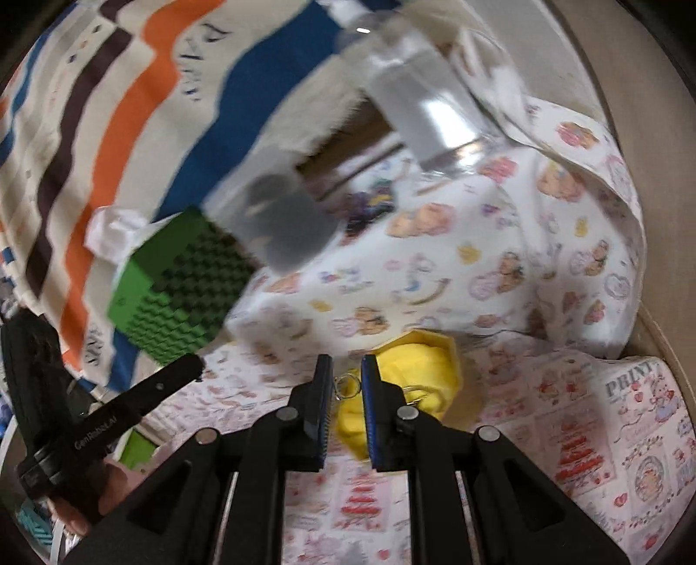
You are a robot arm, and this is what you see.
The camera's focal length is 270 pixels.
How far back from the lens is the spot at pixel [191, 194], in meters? 0.282
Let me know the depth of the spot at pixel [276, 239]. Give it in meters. 0.223
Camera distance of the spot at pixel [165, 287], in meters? 0.228
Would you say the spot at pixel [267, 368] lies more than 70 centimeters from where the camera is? no
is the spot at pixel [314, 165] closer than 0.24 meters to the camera no
